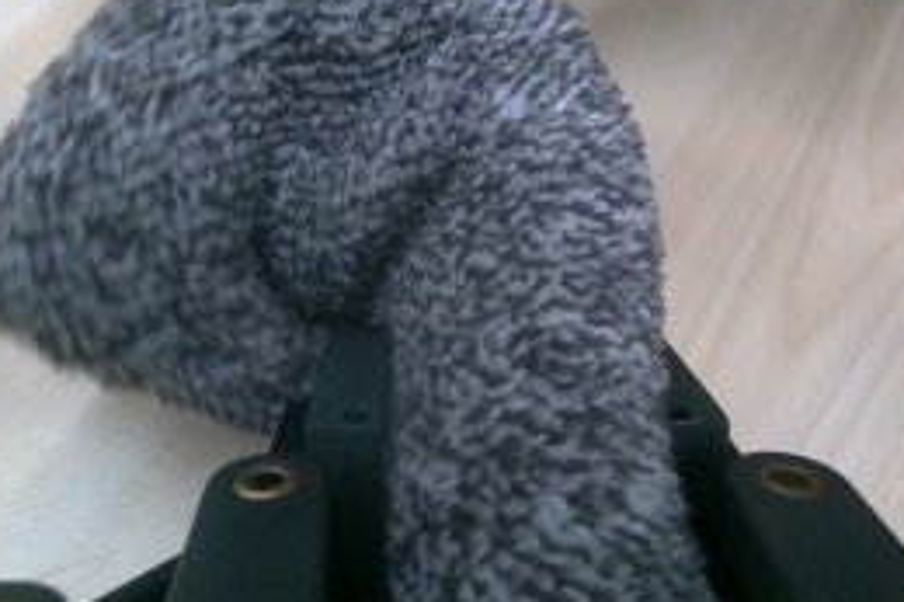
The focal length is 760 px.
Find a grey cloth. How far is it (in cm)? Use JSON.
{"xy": [325, 137], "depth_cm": 8.2}
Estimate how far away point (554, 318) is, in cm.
6.9
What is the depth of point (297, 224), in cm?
8.3
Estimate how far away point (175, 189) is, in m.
0.078
